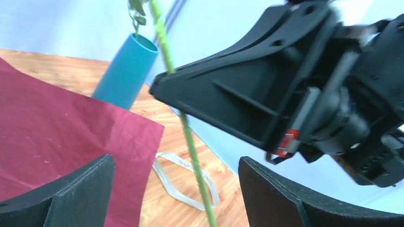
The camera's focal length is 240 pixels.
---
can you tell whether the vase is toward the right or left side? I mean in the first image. left
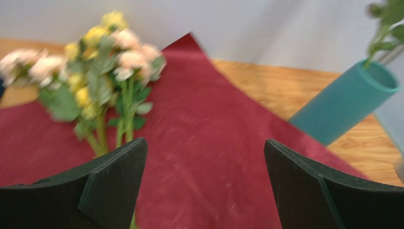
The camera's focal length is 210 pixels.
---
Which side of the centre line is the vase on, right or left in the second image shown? right
